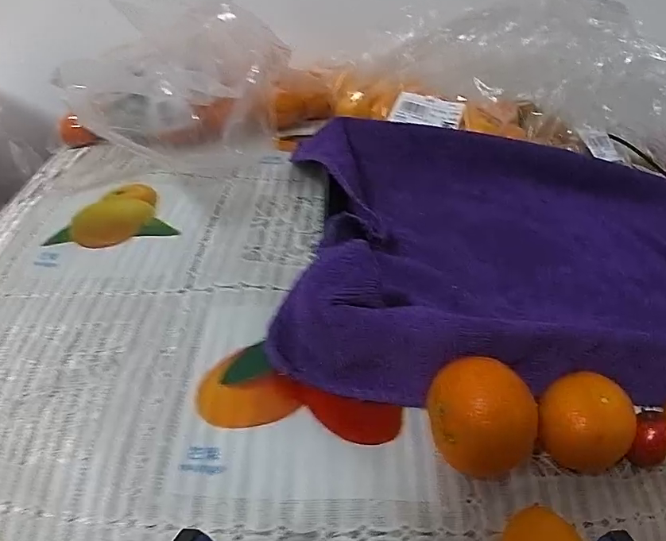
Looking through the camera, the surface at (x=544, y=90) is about 42.5 cm away.
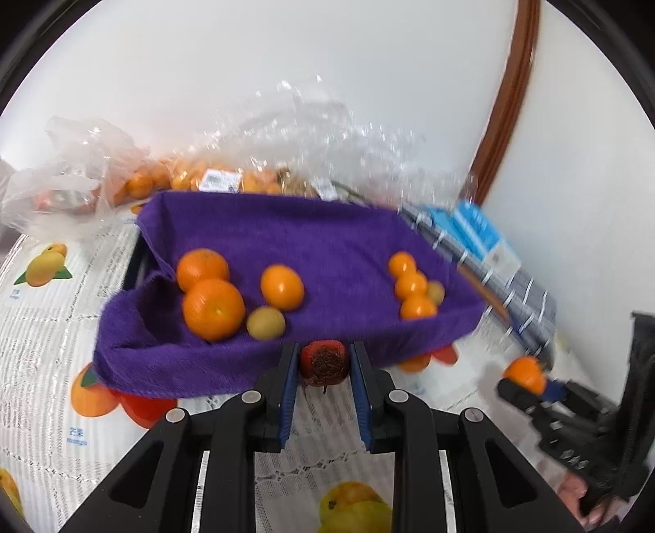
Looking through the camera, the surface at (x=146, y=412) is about 10.7 cm away.
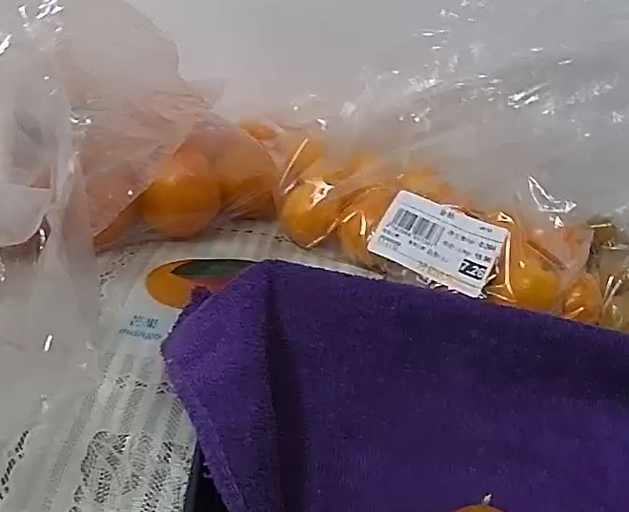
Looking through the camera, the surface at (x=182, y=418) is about 18.6 cm away.
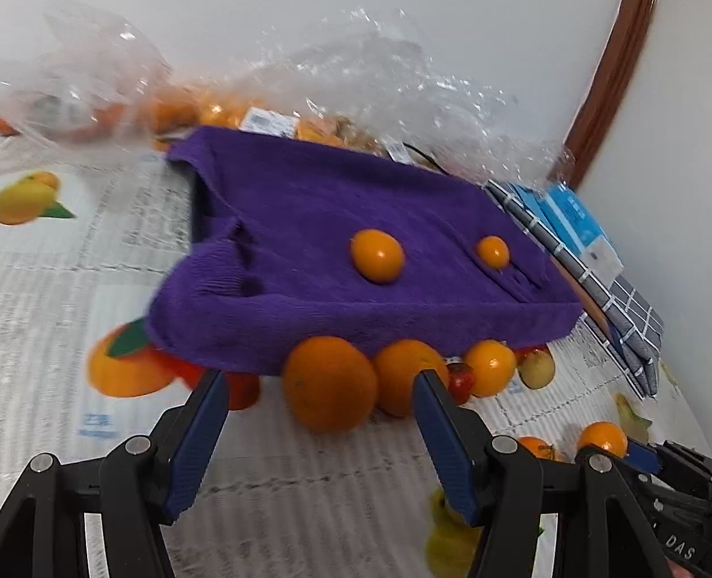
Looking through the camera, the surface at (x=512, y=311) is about 22.1 cm away.
